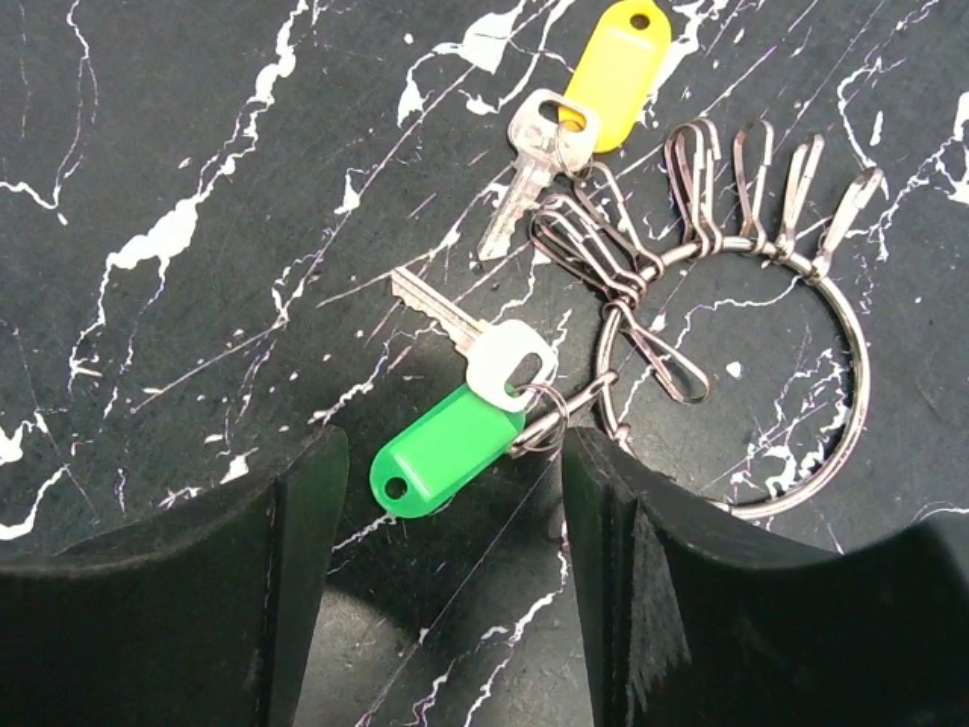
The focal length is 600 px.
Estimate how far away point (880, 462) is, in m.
0.179
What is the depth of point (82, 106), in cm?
16.5
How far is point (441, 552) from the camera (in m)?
0.168
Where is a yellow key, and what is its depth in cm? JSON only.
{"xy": [613, 79], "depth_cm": 17.3}
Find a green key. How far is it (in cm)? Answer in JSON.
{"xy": [421, 468], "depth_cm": 16.2}
